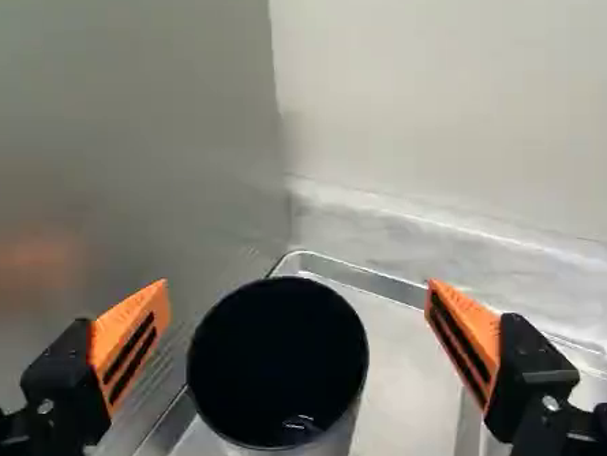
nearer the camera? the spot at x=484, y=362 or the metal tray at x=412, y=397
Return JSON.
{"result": "spot at x=484, y=362"}
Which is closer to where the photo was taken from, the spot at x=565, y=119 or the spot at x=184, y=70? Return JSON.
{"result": "spot at x=184, y=70"}
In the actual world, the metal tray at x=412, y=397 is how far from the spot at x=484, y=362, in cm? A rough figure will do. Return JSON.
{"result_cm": 20}
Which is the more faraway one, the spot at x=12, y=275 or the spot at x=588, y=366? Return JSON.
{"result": "spot at x=588, y=366"}
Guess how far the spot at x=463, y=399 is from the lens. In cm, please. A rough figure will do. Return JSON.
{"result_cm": 30}
